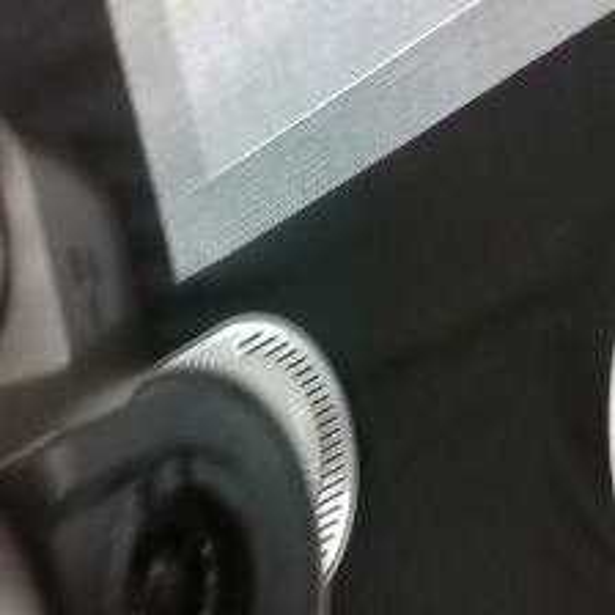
Q: Please report the distance between the lens and the surface at [275, 160].
A: 512mm
Q: Judging from the image, how far is the surface at [78, 344] from the surface at [528, 435]?
A: 304mm
Q: the surface at [78, 344] vs the surface at [528, 435], which is further away
A: the surface at [528, 435]
Q: Let me know whether the surface at [591, 435] is farther from the camera than 300mm.
A: yes
Q: Is the surface at [256, 286] less than 200mm away from where the picture was taken?
A: no
Q: Check which of the surface at [28, 273] and the surface at [484, 328] is farther from the camera.
A: the surface at [484, 328]
Q: Length of the straight line joining the surface at [256, 286] and the surface at [275, 160]?
A: 66mm
